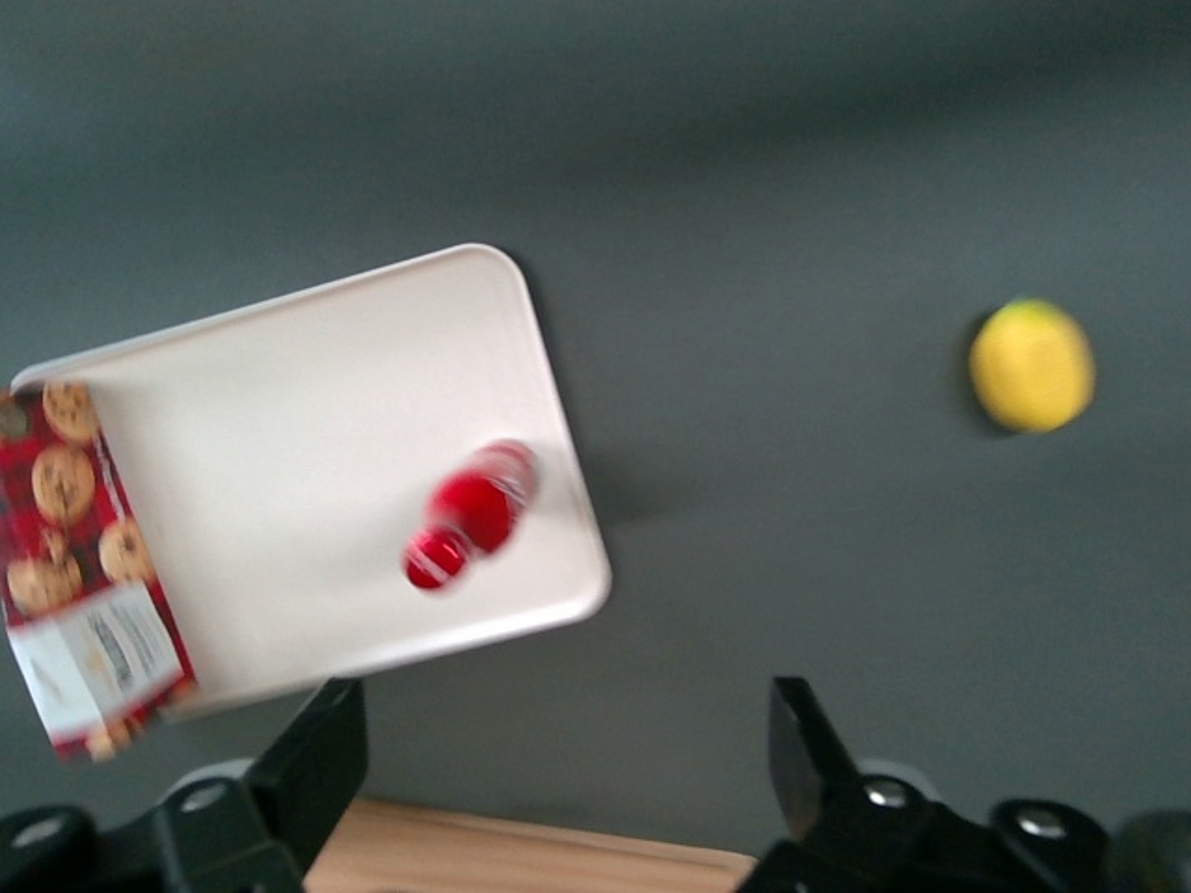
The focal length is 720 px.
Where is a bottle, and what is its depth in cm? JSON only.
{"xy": [473, 510], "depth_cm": 36.4}
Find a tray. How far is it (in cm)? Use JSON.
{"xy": [287, 428], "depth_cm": 48.5}
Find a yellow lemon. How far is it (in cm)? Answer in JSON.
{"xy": [1031, 363], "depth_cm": 43.0}
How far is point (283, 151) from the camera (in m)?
0.460
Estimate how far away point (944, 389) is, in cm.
47.4
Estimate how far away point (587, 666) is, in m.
0.509
